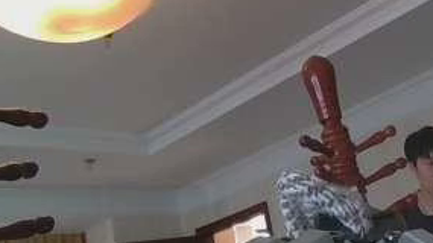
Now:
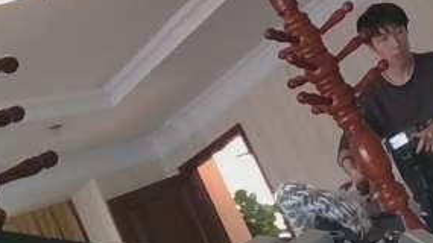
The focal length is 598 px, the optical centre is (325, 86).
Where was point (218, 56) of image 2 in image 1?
[261, 132]
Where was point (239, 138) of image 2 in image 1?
[261, 216]
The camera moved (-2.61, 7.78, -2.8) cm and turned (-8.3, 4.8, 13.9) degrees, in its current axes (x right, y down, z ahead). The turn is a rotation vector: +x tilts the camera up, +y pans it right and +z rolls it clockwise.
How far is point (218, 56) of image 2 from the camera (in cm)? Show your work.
Same point in image 1: (261, 132)
Lens distortion: small
Without the rotation = (261, 132) rotated by (8.3, -4.8, -13.9) degrees = (213, 66)
Shift in y = 66 - 56 = 10 px
Pixels from centre = 66 - 86 = -20 px
Depth = (focal length * move down - pixels from centre * move ahead) / shift = (598 * 7.78 - (-20) * (-2.8)) / 10 = (4652.44 - 56) / 10 = 4596.44 / 10 = 459.6 cm
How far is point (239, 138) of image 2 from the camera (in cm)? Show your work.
Same point in image 1: (261, 216)
Lens distortion: small
Without the rotation = (261, 216) rotated by (8.3, -4.8, -13.9) degrees = (235, 146)
Shift in y = 146 - 138 = 8 px, too small to triangulate
Depth: about 512.7 cm
